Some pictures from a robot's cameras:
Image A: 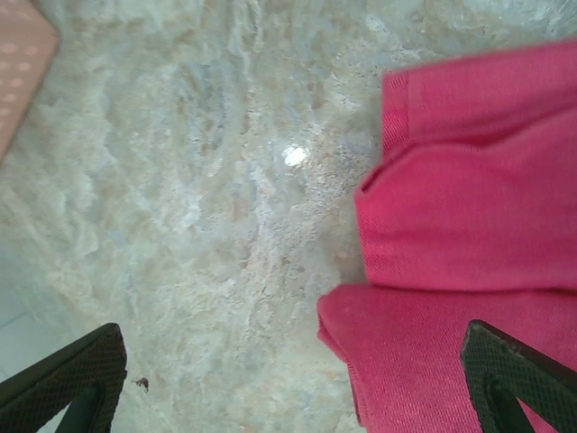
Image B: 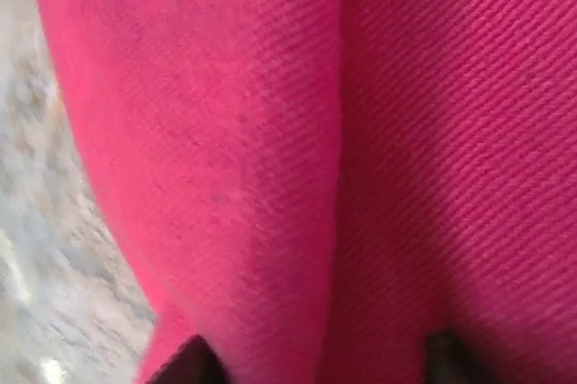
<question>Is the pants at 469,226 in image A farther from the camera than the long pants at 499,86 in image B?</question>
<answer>yes</answer>
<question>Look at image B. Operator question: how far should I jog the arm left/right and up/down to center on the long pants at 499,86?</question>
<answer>26 mm right, 43 mm up</answer>
